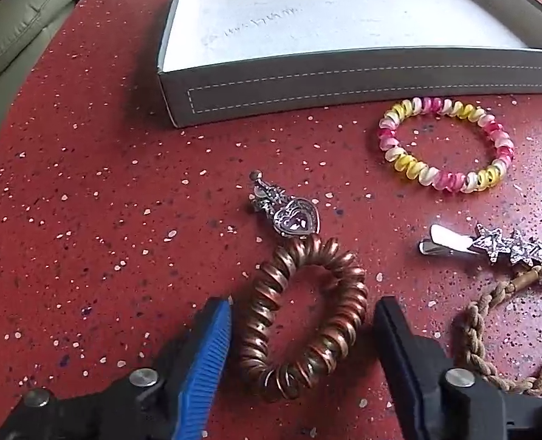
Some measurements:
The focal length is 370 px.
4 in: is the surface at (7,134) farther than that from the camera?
yes

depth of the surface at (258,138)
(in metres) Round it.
~0.18 m

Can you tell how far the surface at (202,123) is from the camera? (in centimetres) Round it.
~19 cm

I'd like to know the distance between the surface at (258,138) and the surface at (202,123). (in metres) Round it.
~0.03 m

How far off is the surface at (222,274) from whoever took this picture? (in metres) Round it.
~0.14 m

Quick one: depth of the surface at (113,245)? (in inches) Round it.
~6 in

